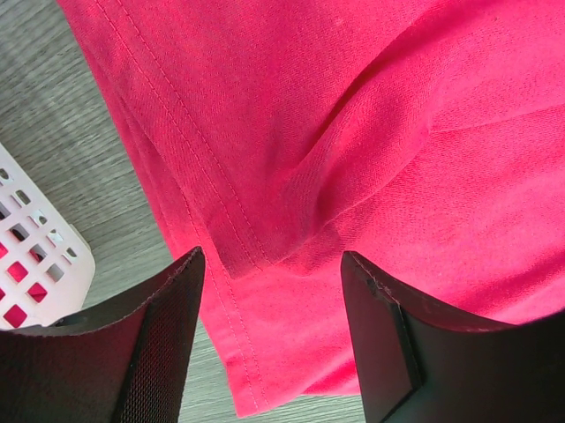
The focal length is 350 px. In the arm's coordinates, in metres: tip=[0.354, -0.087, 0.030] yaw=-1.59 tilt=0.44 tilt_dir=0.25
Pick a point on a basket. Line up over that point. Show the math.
Basket: pixel (46, 259)
Going straight down, the gripper lands at: (276, 253)
Offset right in the image ≈ -0.092 m
Offset up in the image ≈ 0.002 m
Image right, in the arm's axes = (cos(yaw), sin(yaw)) = (cos(-1.59), sin(-1.59)) = (-0.019, -1.000)
Image up, in the arm's axes = (-sin(yaw), cos(yaw)) = (1.000, -0.019)
Move = offset right * image right + offset up * image up = -0.092 * (-0.019, -1.000) + 0.002 * (1.000, -0.019) = (0.004, 0.092) m
Goal = tip + move = (0.354, -0.087) + (0.004, 0.092) = (0.358, 0.005) m
Distance to move = sqrt(0.004^2 + 0.092^2) = 0.092 m
Already lined up (within 0.02 m)? 0.092 >= 0.02, so no
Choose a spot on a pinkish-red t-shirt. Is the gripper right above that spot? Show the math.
Pinkish-red t-shirt: pixel (297, 132)
Going straight down, the gripper lands at: (276, 253)
Offset right in the image ≈ 0.008 m
Offset up in the image ≈ 0.052 m
Image right, in the arm's axes = (cos(yaw), sin(yaw)) = (cos(-1.59), sin(-1.59)) = (-0.019, -1.000)
Image up, in the arm's axes = (-sin(yaw), cos(yaw)) = (1.000, -0.019)
Move = offset right * image right + offset up * image up = 0.008 * (-0.019, -1.000) + 0.052 * (1.000, -0.019) = (0.052, -0.009) m
Goal = tip + move = (0.354, -0.087) + (0.052, -0.009) = (0.406, -0.096) m
Distance to move = sqrt(0.052^2 + (-0.009)^2) = 0.053 m
Lined up (within 0.02 m)? 0.053 >= 0.02, so no
